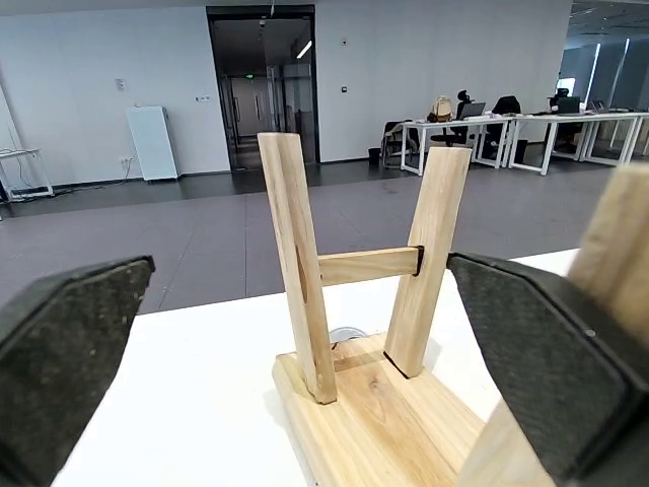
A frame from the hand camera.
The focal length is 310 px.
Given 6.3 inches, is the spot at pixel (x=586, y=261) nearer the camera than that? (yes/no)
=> Yes.
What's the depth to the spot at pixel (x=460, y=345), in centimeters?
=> 36.6 centimeters.
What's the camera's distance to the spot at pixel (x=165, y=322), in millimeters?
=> 428 millimeters.
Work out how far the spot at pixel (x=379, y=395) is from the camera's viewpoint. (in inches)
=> 10.8 inches.
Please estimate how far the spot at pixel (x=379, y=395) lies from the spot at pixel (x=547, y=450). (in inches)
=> 9.1 inches.
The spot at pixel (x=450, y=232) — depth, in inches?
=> 10.0 inches.
